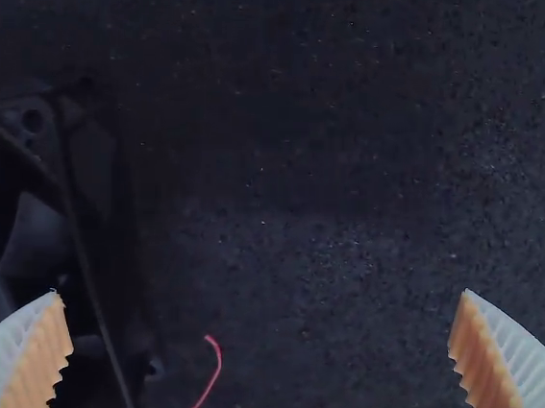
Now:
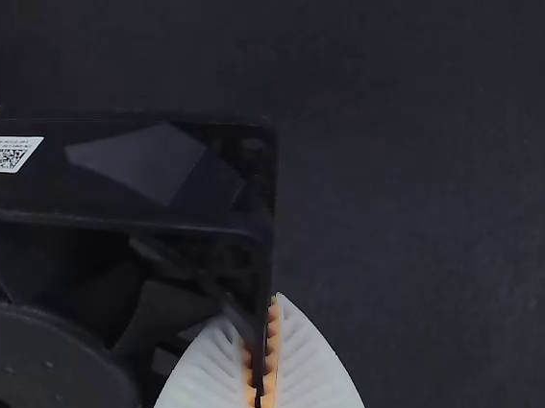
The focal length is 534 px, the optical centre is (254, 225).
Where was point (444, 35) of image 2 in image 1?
[296, 45]
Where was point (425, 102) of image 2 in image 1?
[239, 190]
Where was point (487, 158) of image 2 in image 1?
[363, 290]
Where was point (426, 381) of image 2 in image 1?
out of view
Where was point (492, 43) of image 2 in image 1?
[410, 67]
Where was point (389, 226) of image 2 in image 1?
[178, 378]
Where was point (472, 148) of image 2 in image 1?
[333, 273]
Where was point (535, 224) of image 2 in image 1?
[438, 377]
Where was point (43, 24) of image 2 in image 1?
out of view
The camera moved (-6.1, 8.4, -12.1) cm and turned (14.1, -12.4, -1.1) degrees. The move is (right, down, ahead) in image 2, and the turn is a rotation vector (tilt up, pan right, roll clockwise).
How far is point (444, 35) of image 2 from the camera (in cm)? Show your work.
Match in image 1: (296, 45)
Lens distortion: too large to triangulate
Estimated depth ≈ 23.2 cm
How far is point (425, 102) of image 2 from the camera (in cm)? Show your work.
Match in image 1: (239, 190)
Lens distortion: too large to triangulate
Estimated depth ≈ 24.3 cm
